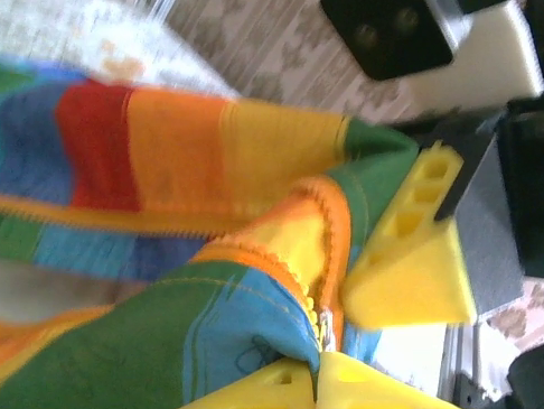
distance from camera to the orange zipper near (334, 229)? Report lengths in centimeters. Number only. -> 12.1
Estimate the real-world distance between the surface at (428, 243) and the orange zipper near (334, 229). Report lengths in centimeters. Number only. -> 2.6
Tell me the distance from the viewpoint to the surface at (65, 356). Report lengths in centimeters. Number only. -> 9.3
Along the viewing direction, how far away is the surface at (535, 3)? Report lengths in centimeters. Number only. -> 18.6
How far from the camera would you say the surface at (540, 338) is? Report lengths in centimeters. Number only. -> 66.7
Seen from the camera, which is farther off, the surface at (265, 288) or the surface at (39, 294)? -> surface at (39, 294)
